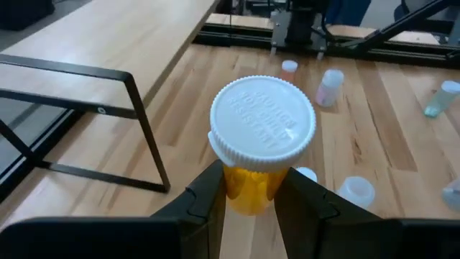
What's the small white-capped bottle at 333,78's width? Tell me briefly. Answer: The small white-capped bottle at 333,78: about 3.2cm.
What's the white cap at 262,118's width? Tell me briefly. Answer: The white cap at 262,118: about 2.8cm.
Distance of the small white-capped bottle at 333,78 from the lens? Tell me briefly. Answer: Roughly 38.2cm.
Estimate the actual length of the small white-capped bottle at 333,78. Tell me briefly. Answer: Probably 6.5cm.
Which is closest to the camera between the white cap at 262,118 and the small teal bottle at 446,94? Tell me briefly. Answer: Should be the white cap.
